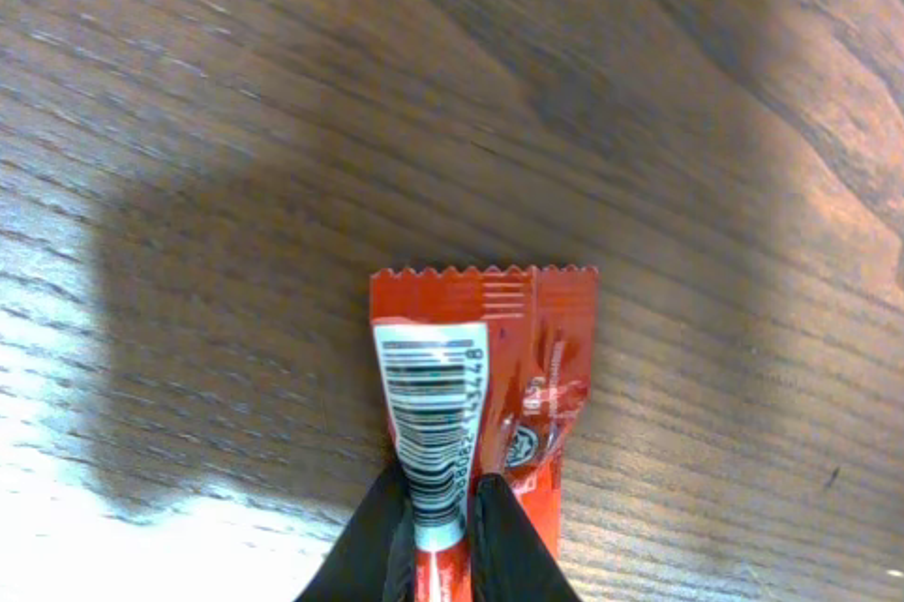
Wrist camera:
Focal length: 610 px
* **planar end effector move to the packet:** 0.01 m to the right / 0.03 m up
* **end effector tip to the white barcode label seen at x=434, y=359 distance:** 0.03 m
